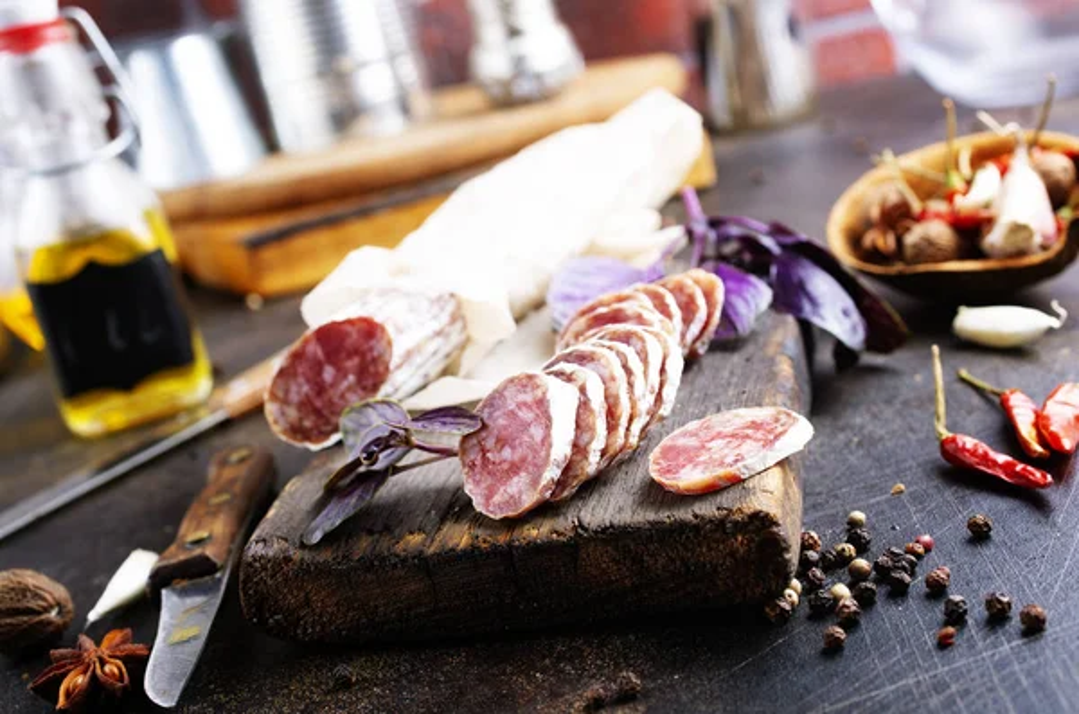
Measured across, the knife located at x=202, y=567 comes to 2.5 cm.
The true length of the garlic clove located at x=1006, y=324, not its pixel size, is 4.9 cm.
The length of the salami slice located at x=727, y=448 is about 5.8 cm.
